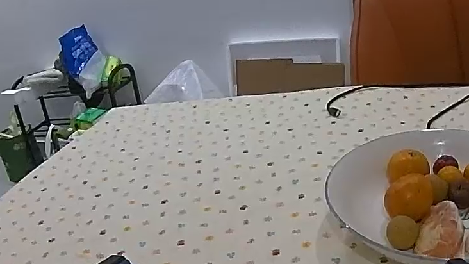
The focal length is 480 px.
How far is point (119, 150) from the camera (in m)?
0.623
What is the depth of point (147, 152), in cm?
60.7
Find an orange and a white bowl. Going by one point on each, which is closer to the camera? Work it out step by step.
Orange: at (411, 196), depth: about 38.0 cm
White bowl: at (357, 181), depth: about 43.6 cm
Comparison: 38.0 < 43.6
Closer: orange
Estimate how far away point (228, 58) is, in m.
2.009
